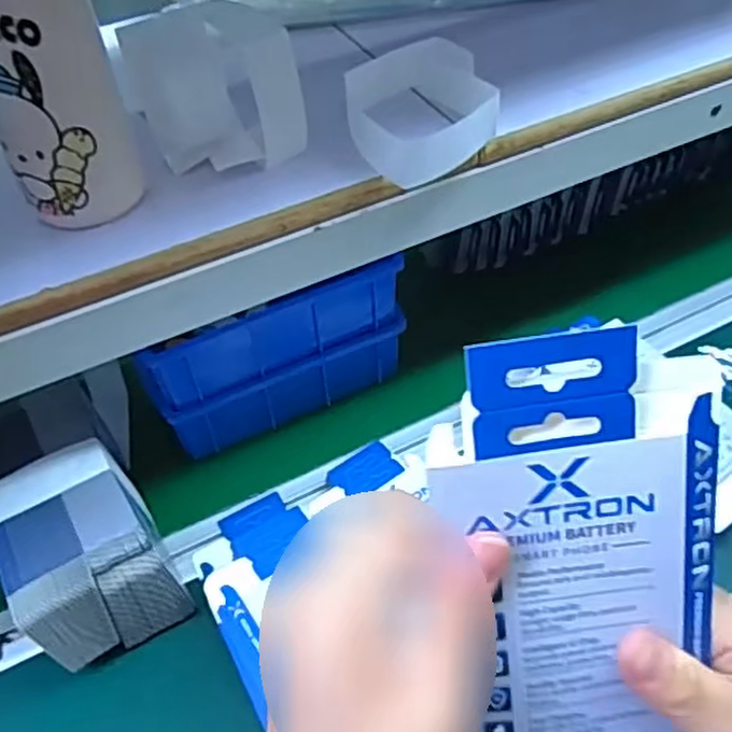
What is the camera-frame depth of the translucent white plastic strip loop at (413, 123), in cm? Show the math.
Edge pixels: (356, 149), (494, 86)
Real span parallel to the image plane ≈ 9.1 cm
Apparent span = √((494 − 356)² + (149 − 86)²) = 152 px
Focal length ≈ 740 px
Distance from the camera = focal length × real span / apparent span = 740 × 9.1 / 152 = 44.3 cm
